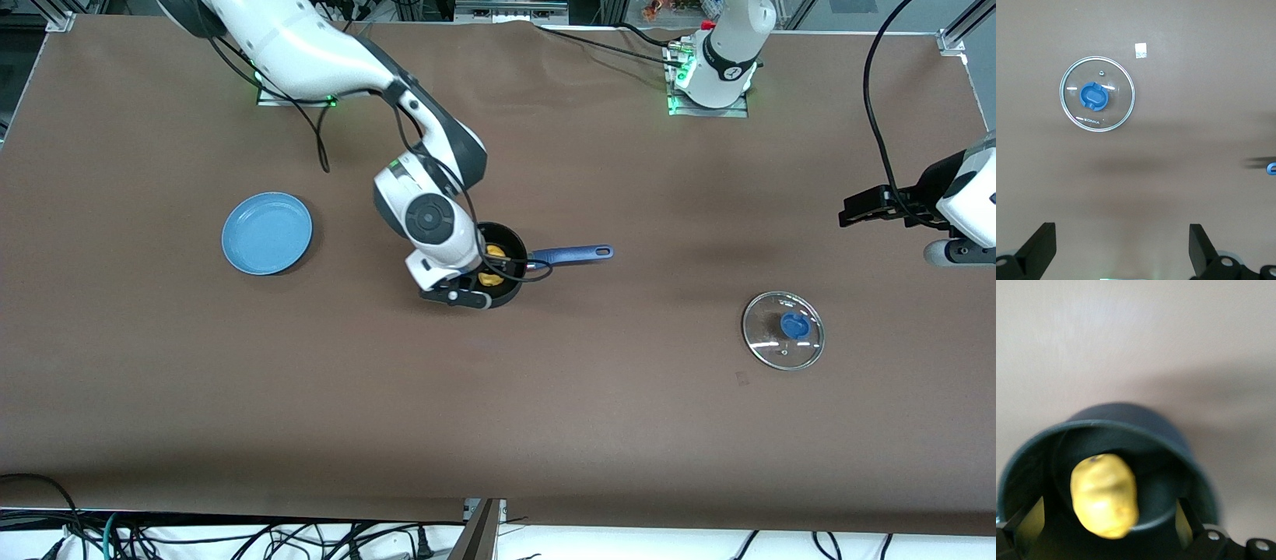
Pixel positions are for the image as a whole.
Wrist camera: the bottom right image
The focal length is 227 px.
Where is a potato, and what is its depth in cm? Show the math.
Pixel: (1104, 495)
Opposite edges: (1098, 455), (1110, 539)
Span in pixels = √((1110 − 1098)² + (539 − 455)²) = 85 px
Physical span ≈ 7.6 cm
Depth = focal length × physical span / span in pixels = 227 × 7.6 / 85 = 20.3 cm
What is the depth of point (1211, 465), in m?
0.23
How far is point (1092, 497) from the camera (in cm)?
19.0
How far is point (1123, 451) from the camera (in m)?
0.24
